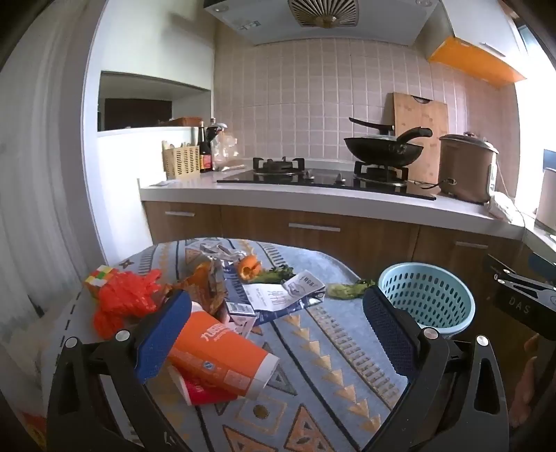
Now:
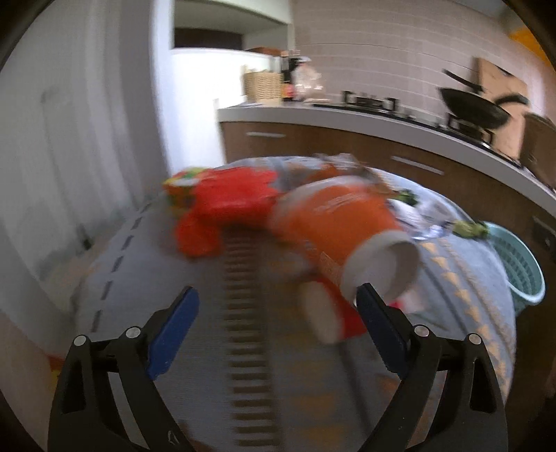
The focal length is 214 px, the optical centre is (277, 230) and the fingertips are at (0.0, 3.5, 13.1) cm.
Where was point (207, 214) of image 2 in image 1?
[108, 311]
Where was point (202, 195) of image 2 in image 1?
[104, 298]
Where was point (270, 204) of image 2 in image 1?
[158, 298]
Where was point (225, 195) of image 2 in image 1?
[118, 298]
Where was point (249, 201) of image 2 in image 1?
[134, 303]
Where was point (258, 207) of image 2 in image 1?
[140, 307]
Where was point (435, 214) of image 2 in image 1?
[303, 288]
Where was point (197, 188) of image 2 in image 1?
[102, 290]
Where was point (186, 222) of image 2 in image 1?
[97, 315]
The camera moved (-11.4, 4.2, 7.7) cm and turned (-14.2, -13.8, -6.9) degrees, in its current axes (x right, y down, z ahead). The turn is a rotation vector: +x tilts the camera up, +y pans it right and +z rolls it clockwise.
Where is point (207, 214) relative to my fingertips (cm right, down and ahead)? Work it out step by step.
In image 1: (108, 311)
Lens distortion: too large to triangulate
Depth ≈ 20.3 cm
Right of the camera ≈ -6.9 cm
Down from the camera ≈ -1.6 cm
From the fingertips = (right, down, depth) - fingertips = (-6.9, -1.6, 20.3) - (0.0, 3.5, 13.1) = (-6.9, -5.1, 7.2) cm
Between the fingers? no
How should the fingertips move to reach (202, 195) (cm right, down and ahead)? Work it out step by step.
In image 1: (104, 298)
Lens distortion: too large to triangulate
Depth ≈ 20.3 cm
Right of the camera ≈ -7.5 cm
Down from the camera ≈ -3.4 cm
From the fingertips = (right, down, depth) - fingertips = (-7.5, -3.4, 20.3) - (0.0, 3.5, 13.1) = (-7.5, -6.9, 7.2) cm
Between the fingers? no
